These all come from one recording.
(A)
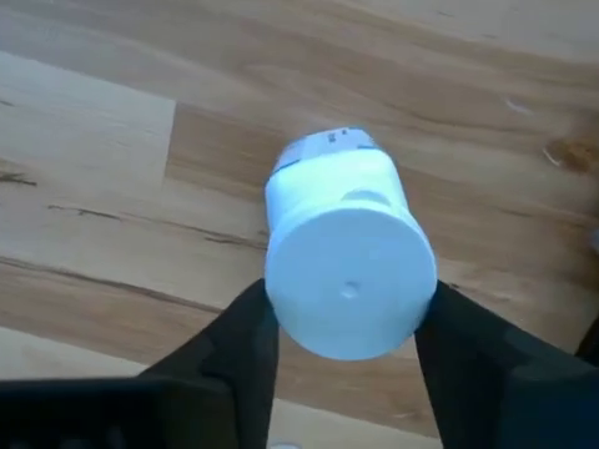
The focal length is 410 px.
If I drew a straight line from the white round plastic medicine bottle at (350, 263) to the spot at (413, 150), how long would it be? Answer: Somewhere around 9.0 cm.
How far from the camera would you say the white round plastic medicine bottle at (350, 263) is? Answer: Approximately 9.0 cm.
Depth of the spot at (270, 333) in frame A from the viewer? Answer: The depth is 9.7 cm.
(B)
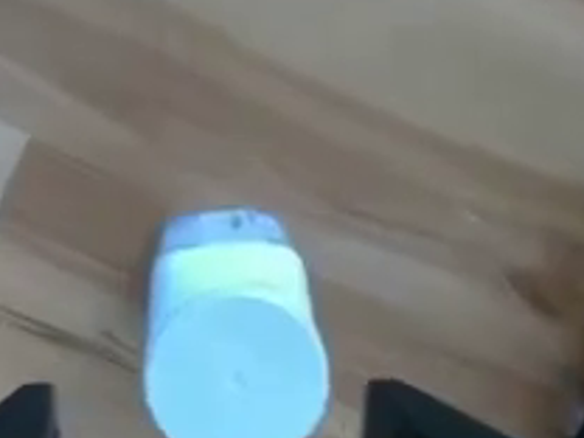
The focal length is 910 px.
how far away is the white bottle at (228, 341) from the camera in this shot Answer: Somewhere near 19.0 cm.
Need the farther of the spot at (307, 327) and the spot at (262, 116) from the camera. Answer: The spot at (262, 116), it's more distant.
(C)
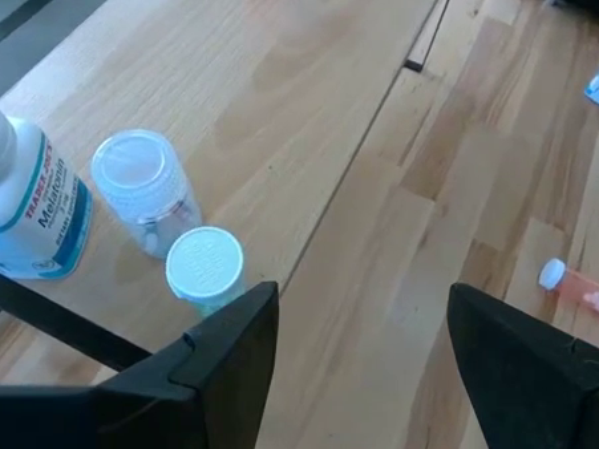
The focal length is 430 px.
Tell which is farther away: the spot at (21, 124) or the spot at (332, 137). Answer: It's the spot at (332, 137).
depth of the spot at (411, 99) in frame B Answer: About 27.4 cm.
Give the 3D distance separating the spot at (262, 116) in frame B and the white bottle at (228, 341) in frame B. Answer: ~9.7 cm
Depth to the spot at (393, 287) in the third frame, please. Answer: Estimated at 36.2 cm.
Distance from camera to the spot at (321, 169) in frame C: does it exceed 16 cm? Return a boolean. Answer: true
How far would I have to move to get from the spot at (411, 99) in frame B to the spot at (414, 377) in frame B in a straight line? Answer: Roughly 8.4 cm.
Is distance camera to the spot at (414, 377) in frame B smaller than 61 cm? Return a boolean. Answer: true
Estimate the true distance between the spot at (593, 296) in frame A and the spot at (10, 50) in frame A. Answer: I get 26.8 cm.
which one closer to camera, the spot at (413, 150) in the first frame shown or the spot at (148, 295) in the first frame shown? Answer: I'd say the spot at (413, 150) in the first frame shown.
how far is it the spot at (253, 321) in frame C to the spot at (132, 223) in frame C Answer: 11.9 cm
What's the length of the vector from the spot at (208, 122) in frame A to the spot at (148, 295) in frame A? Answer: Looks like 8.8 cm.
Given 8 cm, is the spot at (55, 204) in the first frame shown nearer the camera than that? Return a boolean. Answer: false
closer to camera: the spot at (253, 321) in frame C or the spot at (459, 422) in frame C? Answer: Pretty sure it's the spot at (253, 321) in frame C.
